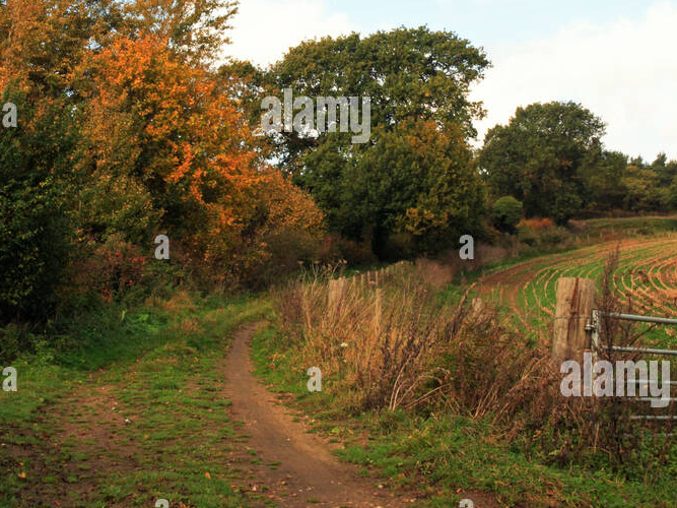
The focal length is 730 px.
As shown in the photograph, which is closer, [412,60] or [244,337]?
[244,337]

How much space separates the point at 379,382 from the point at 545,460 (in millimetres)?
3046

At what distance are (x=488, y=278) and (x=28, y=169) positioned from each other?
36077 mm

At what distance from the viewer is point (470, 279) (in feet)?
153

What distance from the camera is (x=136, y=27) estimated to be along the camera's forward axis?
30.7 meters

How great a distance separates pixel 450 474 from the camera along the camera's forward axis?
8.52 meters

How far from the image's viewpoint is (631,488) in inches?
340

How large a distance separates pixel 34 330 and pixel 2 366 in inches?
71.2

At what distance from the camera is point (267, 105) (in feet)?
152

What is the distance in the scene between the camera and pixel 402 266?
31.8 meters

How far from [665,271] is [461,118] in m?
17.8

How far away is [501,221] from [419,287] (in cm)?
5422

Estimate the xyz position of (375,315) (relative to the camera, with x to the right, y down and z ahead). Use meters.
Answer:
(0.64, 1.06, 13.23)

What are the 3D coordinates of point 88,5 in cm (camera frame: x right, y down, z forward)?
(-1151, -1141, 3200)

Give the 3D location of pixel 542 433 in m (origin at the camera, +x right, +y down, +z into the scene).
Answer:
(2.54, 2.20, 9.51)

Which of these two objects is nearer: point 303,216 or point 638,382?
point 638,382

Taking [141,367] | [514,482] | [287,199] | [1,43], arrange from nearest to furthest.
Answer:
1. [514,482]
2. [141,367]
3. [1,43]
4. [287,199]

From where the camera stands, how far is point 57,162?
48.9 feet

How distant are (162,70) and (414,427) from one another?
19.1 meters

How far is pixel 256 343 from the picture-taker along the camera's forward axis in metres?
20.1

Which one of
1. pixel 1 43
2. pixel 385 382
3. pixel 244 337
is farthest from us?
pixel 1 43

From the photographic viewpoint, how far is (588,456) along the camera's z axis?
361 inches

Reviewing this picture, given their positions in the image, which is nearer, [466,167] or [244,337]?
[244,337]
